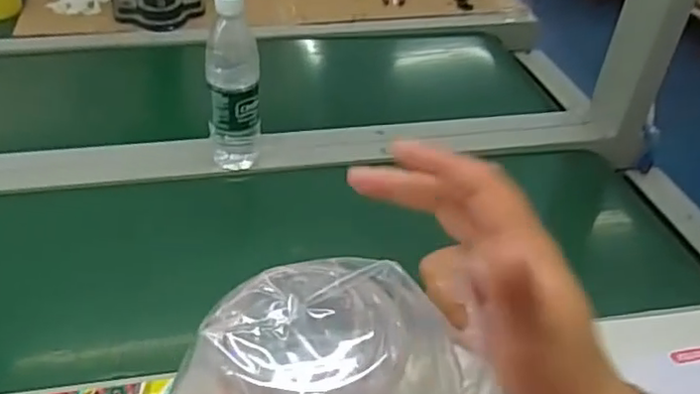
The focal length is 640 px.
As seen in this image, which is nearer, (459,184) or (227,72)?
(459,184)

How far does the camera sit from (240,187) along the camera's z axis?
884 mm

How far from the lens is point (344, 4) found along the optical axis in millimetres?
1277

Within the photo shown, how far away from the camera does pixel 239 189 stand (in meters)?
0.89

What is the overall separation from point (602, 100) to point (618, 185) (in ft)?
0.42

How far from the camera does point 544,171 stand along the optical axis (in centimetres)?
99.0

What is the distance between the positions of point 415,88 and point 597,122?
1.140 feet

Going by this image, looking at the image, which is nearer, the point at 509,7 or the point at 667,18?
the point at 667,18

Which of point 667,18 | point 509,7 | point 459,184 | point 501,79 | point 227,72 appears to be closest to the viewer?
point 459,184

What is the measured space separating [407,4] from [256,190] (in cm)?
59.8

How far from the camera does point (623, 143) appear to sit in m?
0.97

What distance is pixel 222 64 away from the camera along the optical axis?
2.484 ft

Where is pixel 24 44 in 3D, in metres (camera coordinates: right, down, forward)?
(-0.541, -0.254, 1.034)

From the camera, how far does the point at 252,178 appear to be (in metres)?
0.87

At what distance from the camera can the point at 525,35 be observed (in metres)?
1.30

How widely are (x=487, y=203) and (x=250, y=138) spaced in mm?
574

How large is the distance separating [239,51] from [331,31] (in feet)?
1.59

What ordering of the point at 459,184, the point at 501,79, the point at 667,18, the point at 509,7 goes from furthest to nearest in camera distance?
the point at 509,7 > the point at 501,79 > the point at 667,18 > the point at 459,184

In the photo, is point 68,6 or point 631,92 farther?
point 68,6

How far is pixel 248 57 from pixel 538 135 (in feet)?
1.47

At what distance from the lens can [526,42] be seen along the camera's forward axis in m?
1.30

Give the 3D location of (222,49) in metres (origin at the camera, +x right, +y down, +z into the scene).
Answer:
(-0.151, -0.174, 0.747)

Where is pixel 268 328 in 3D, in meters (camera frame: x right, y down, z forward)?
(-0.022, 0.035, 0.171)
